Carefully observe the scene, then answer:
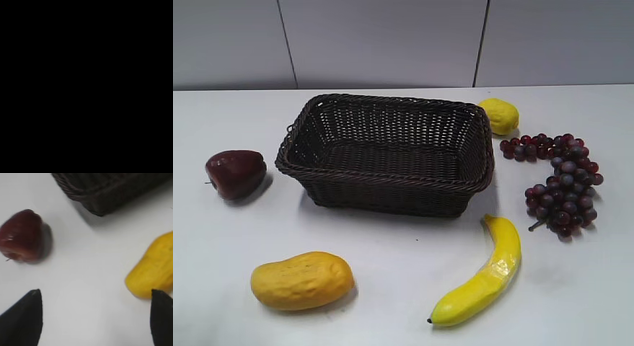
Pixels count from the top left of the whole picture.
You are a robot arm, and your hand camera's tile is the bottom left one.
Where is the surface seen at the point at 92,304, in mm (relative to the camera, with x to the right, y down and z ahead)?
(8, 61, 310)

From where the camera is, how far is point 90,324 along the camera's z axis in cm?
30.3

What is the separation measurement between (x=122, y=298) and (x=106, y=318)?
0.113 feet

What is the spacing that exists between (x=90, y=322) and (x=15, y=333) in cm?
22.7

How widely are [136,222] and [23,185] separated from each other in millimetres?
217

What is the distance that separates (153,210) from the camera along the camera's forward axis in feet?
1.117

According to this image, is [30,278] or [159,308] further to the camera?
[30,278]

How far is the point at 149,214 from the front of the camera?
1.116ft

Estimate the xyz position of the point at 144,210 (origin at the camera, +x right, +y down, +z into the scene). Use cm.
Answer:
(9.1, -7.6, 34.4)

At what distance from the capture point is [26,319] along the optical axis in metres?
0.097

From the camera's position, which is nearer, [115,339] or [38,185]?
[115,339]

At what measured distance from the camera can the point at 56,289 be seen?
328 millimetres

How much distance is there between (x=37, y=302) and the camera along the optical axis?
110 millimetres

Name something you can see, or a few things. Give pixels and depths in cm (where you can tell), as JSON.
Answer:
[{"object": "dark red apple", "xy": [22, 236], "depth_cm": 32.4}, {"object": "mango", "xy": [166, 262]}]

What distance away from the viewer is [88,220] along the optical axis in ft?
1.163

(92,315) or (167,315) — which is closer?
(167,315)

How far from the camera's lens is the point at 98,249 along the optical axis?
33.5 centimetres

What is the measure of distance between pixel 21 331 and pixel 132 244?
257 mm
